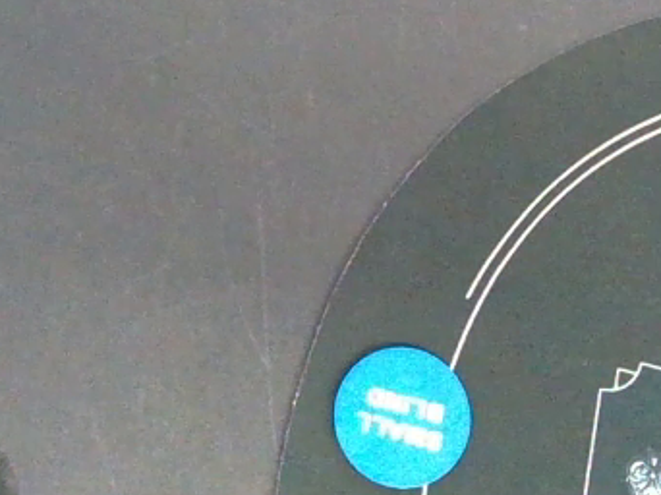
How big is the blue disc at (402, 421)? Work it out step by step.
Actual size ≈ 4.9 cm
Endpoints: (402, 347), (402, 488)
Size in pixels = 488 − 347 = 141 px
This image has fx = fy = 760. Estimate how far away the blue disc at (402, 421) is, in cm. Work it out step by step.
Depth = focal length × actual size ÷ size in pixels = 760 × 4.9 ÷ 141 = 26.4 cm
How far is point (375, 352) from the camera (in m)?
0.27
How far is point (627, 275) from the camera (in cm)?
29.8
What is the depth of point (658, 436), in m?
0.28
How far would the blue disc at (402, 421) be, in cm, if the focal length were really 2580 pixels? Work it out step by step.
Depth = focal length × actual size ÷ size in pixels = 2580 × 4.9 ÷ 141 = 89.7 cm
